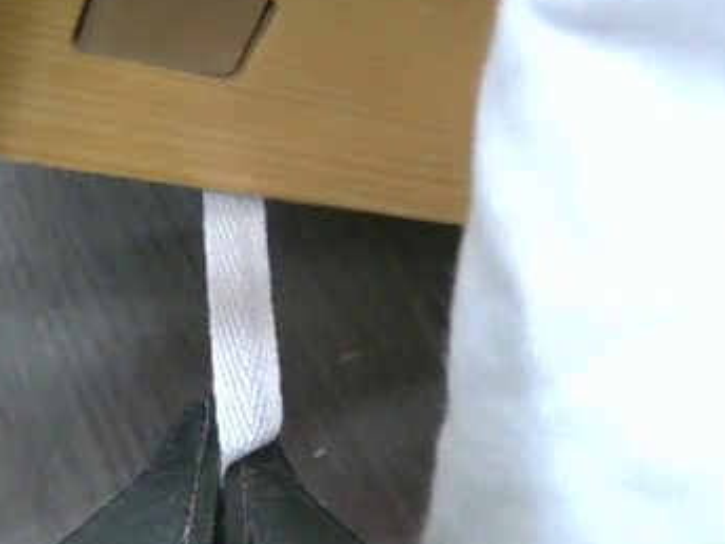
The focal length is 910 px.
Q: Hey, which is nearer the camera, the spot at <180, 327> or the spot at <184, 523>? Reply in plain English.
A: The spot at <184, 523> is the nearer one.
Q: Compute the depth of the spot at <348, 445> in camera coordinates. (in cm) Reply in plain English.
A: The camera is 23.6cm from the spot at <348, 445>.
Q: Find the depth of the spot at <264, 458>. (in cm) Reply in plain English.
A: Estimated at 11.5cm.
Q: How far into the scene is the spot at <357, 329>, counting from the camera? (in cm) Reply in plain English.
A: The depth is 26.1cm.
